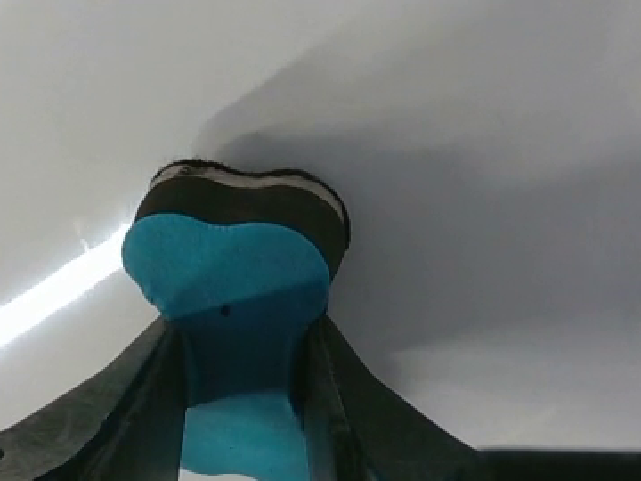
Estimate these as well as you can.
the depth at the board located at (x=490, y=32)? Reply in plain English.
Estimated at 0.127 m.

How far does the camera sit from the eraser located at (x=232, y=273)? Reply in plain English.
Maybe 0.122 m.

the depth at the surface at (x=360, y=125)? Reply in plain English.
Approximately 0.137 m.

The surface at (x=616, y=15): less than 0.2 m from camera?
Yes.

